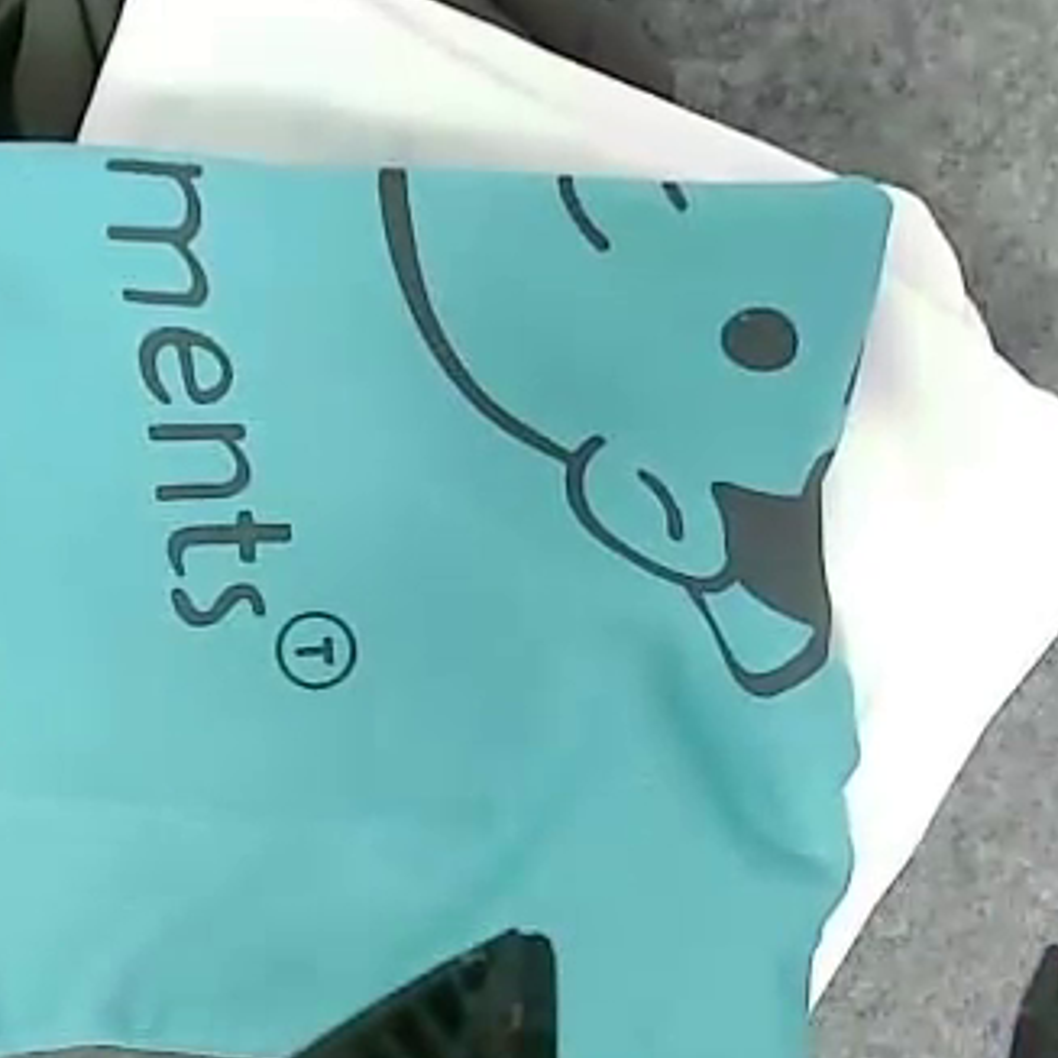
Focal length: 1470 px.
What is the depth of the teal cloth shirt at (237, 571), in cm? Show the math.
Actual size ≈ 13.2 cm
Edges: (216, 1052), (255, 166)
Size in pixels = sqrt((255 - 216)^2 + (1052 - 166)^2) = 887 px
Distance from the camera = focal length * actual size / size in pixels = 1470 * 13.2 / 887 = 21.9 cm
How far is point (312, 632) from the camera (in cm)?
21.5
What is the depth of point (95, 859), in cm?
22.1
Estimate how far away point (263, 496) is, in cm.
20.9
